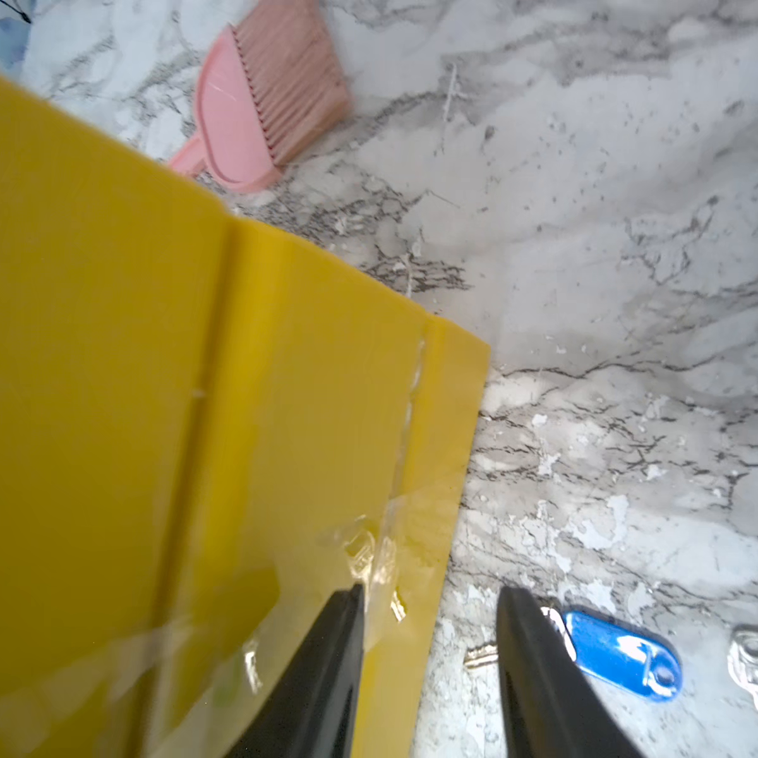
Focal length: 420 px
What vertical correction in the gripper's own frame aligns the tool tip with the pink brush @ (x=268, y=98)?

Up 11.5 centimetres

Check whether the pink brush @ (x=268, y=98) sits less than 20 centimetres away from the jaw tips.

No

